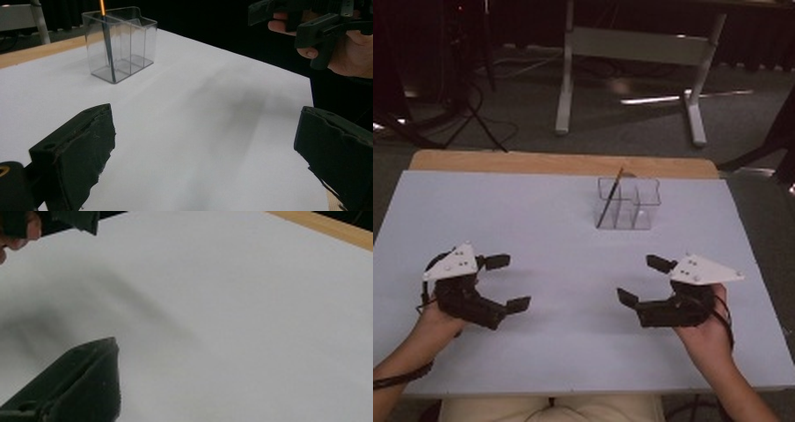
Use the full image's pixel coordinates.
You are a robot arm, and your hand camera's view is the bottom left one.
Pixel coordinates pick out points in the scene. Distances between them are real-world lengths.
Q1. Any idea how far point x=354, y=252 is from point x=250, y=288?
A1. 15.7cm

Q2. What's the as-the-crow-flies distance from point x=97, y=252 to point x=156, y=293?
A2. 13.3cm

Q3. which one closer to camera, point x=250, y=288 or point x=287, y=406?
A3. point x=287, y=406

